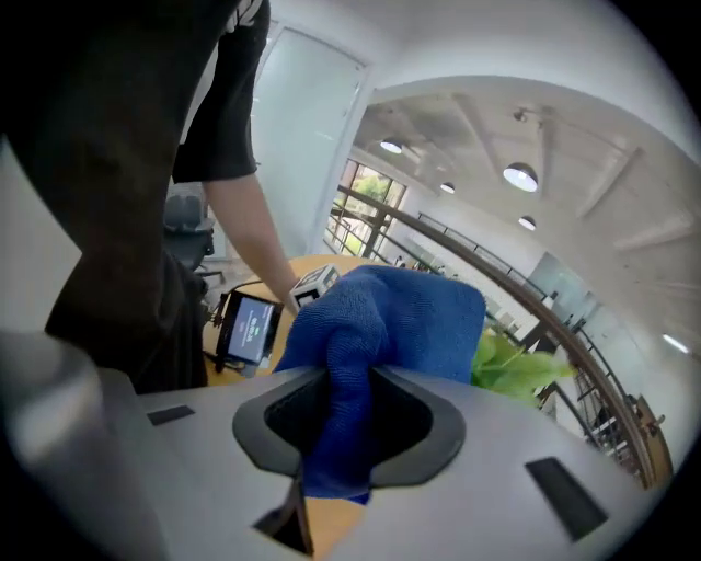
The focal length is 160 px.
**Question:** i need the depth for the spot at 261,216
Tell me briefly.
**Answer:** Roughly 0.229 meters.

**Question:** How far away from the viewer does the spot at 434,221 sit? Tell me briefly.
**Answer:** 5.696 meters or so.

**Question:** Out of the spot at 232,232 and the spot at 394,344, which one is the farther away? Tell me briefly.
**Answer:** It would be the spot at 232,232.

**Question:** Give me the range from the camera to the spot at 221,205. Tell me briefly.
**Answer:** 0.196 meters.

**Question:** distance from camera to the spot at 256,259? Tell me briefly.
**Answer:** That's 0.248 meters.

